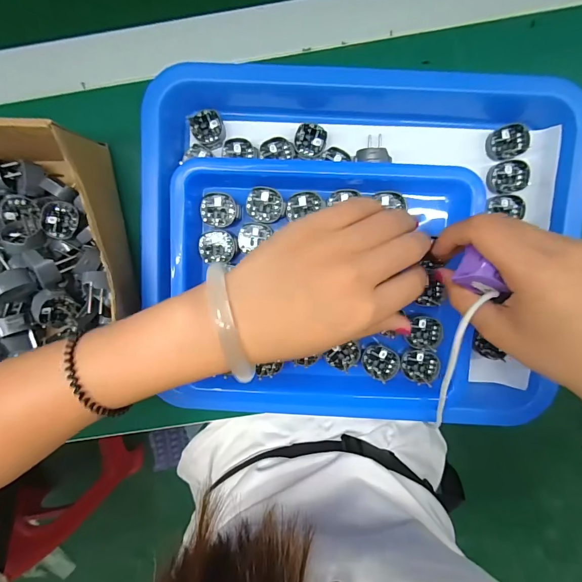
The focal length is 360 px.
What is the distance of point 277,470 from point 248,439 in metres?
0.074

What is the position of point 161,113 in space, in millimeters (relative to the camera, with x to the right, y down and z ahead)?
(-96, -132, 268)

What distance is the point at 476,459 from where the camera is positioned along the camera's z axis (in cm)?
111.8

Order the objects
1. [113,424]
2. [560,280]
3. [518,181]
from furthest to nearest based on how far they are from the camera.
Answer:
[113,424]
[518,181]
[560,280]

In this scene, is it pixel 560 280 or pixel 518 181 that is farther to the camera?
pixel 518 181

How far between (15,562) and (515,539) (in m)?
1.223

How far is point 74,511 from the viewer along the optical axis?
775 mm

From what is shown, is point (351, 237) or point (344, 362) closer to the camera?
point (351, 237)

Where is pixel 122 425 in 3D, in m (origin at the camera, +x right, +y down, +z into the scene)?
(-0.156, 0.125, 0.334)

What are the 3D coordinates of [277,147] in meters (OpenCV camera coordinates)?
(-0.011, -0.115, 0.287)

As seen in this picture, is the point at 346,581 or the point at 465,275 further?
the point at 465,275

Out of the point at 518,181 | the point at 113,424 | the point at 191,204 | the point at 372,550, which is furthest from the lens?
the point at 113,424

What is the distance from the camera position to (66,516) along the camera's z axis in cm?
75.8

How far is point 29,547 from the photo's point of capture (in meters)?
0.690

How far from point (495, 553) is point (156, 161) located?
1366 mm

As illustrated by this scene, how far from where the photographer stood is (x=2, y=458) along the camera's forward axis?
19.9 centimetres

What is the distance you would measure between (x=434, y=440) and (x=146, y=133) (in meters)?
0.397

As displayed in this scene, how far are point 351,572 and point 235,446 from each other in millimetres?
195

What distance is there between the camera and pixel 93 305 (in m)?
0.275

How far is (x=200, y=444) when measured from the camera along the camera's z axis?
1.222 feet

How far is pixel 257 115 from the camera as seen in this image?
0.311m

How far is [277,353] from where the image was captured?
19.1 cm

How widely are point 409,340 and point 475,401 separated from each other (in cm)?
9.5
